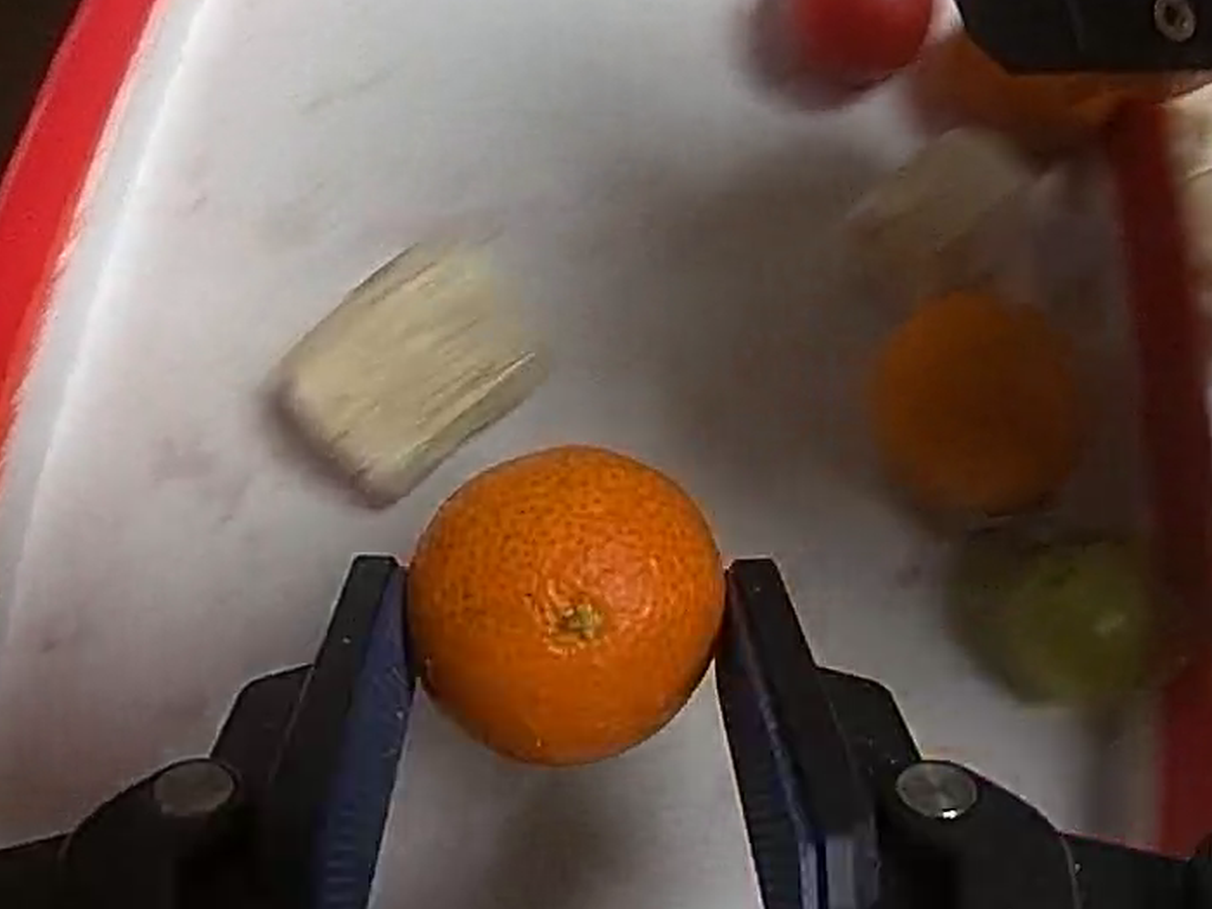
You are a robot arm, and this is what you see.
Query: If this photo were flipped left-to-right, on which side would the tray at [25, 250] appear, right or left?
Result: right
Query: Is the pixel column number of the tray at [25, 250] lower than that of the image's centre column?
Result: yes
